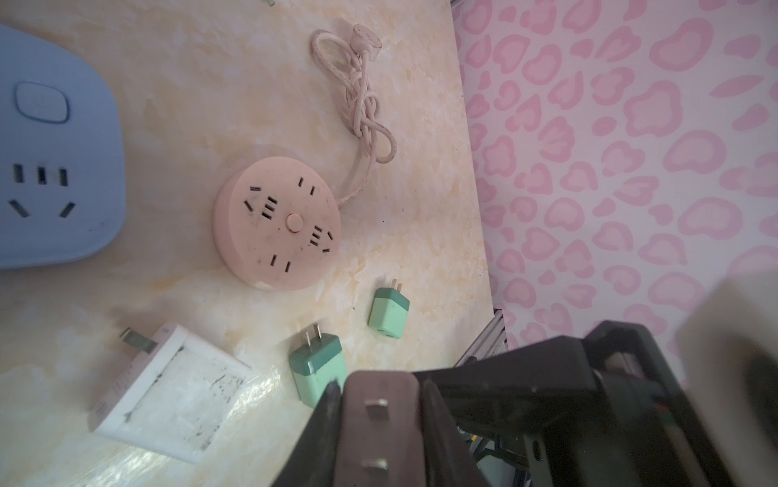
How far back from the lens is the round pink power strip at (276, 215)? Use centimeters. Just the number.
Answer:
20.6
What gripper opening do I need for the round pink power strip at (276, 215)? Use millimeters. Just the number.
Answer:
100
